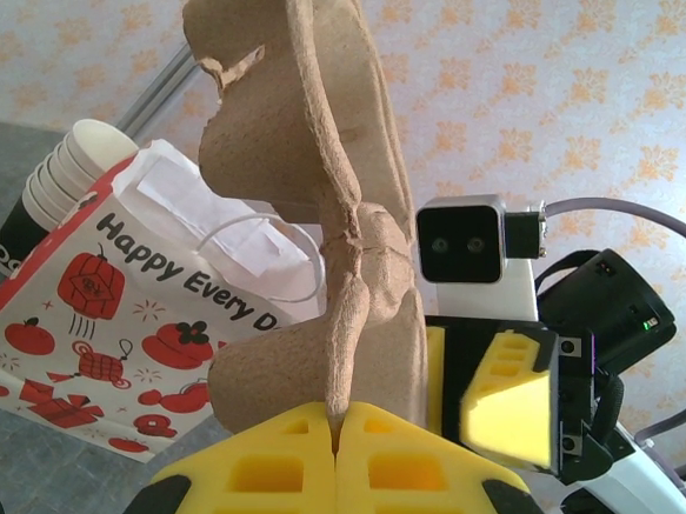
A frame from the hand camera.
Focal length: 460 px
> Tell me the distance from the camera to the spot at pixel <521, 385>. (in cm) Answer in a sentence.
The camera's distance to the spot at pixel <521, 385> comes out to 16.3 centimetres.
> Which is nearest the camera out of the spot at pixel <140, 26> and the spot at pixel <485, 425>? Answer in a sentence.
Of the spot at pixel <140, 26> and the spot at pixel <485, 425>, the camera is closer to the spot at pixel <485, 425>.
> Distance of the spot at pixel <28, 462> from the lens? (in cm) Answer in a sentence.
The camera is separated from the spot at pixel <28, 462> by 40.4 centimetres.
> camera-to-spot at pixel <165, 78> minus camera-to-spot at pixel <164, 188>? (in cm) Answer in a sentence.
Taking the spot at pixel <164, 188> as the reference, the spot at pixel <165, 78> is farther away by 39.4 centimetres.
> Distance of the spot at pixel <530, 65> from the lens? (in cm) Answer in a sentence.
From the viewpoint of this photo, the spot at pixel <530, 65> is 68.4 centimetres away.
